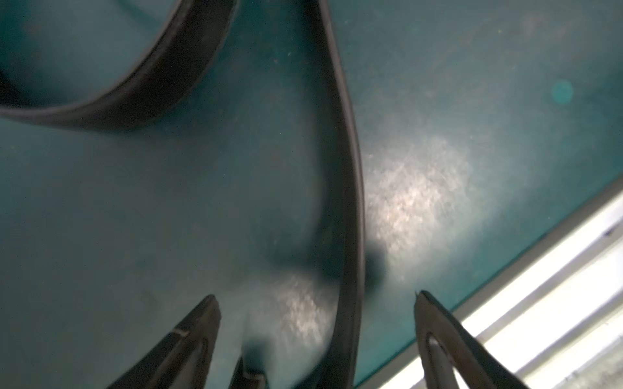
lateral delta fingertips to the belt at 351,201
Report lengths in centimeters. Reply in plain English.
The side offset from the fingertips to the belt at 351,201 works out to 2.1 centimeters to the right.
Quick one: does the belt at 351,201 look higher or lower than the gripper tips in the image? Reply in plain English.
The belt at 351,201 is higher in the image.
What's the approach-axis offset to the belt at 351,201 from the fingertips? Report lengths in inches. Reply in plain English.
Along where the gripper points, the separation between its tips and the belt at 351,201 is 1.3 inches.
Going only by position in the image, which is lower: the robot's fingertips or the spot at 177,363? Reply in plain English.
The spot at 177,363 is lower in the image.
